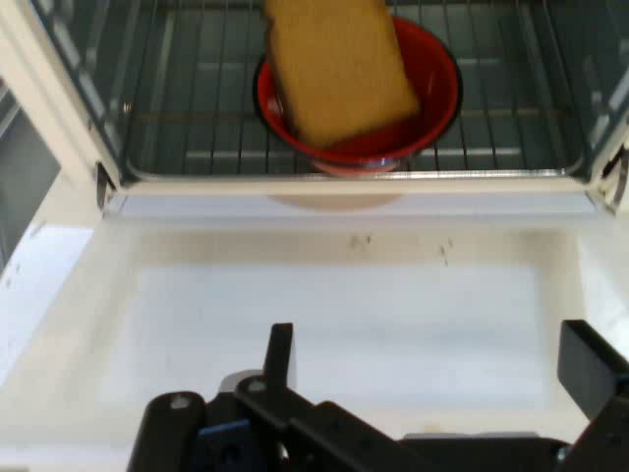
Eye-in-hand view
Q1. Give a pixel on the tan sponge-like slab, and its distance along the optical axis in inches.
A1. (339,68), 17.9 in

